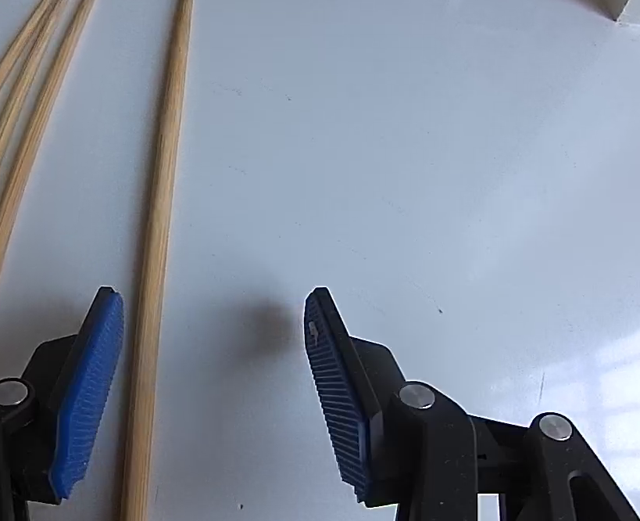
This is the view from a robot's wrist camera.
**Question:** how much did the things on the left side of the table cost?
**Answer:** can't tell from the photo

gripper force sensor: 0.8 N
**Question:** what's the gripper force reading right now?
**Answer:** 0.8 N

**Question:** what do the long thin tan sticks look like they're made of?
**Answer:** they look like they're made of wood.

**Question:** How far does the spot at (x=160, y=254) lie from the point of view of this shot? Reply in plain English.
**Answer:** Approximately 13.5 cm.

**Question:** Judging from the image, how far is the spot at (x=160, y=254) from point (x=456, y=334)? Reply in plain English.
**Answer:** Best guess: 9.1 cm.

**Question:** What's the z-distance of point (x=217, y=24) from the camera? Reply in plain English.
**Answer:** Roughly 17.0 cm.

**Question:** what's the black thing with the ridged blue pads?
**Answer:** the robot's gripper

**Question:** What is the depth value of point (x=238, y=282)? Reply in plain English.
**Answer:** It's about 13.6 cm away.

